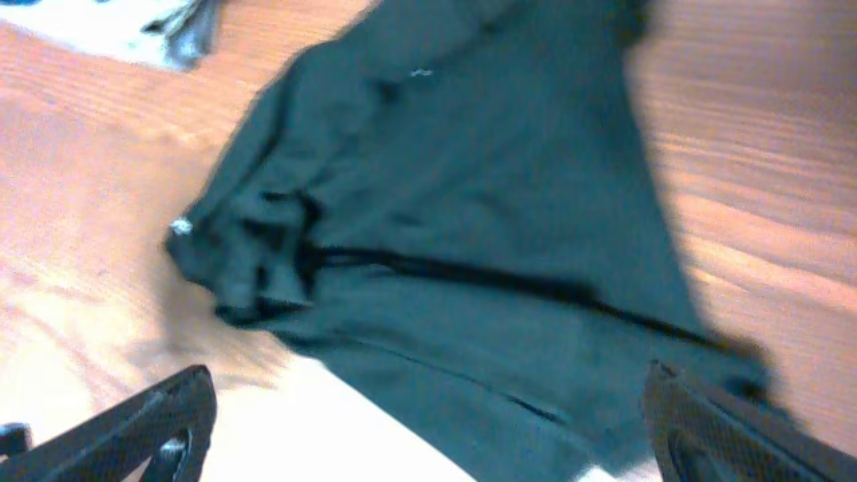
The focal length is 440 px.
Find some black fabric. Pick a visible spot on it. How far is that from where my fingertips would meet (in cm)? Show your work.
Where the fingertips would meet: at (423, 398), depth ≈ 9.5 cm
Black fabric: at (430, 233), depth ≈ 33.9 cm
Forward = object depth - fingertip depth = 33.9 - 9.5 = 24.4 cm
Right of the fingertips ≈ 0.5 cm
Down from the fingertips ≈ -3.9 cm
Distance = √(forward² + right² + down²) = √(24.4² + 0.5² + (-3.9)²) = 24.7 cm
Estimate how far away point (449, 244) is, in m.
0.33
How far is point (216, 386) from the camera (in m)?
0.40
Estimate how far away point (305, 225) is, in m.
0.37
